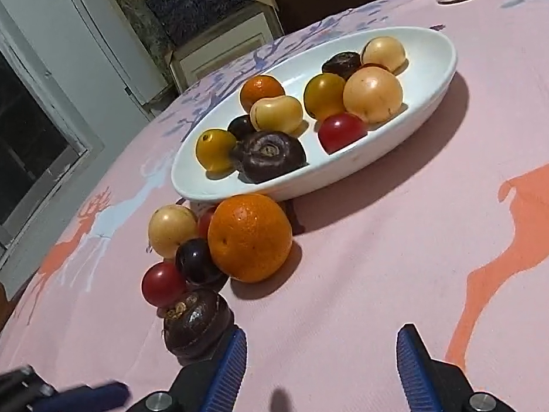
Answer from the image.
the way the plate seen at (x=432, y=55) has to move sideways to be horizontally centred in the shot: left.
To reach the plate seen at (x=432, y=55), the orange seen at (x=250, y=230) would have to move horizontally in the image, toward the right.
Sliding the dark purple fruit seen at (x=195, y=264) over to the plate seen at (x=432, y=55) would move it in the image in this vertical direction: up.
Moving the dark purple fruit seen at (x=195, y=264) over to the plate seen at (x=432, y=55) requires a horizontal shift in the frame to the right.
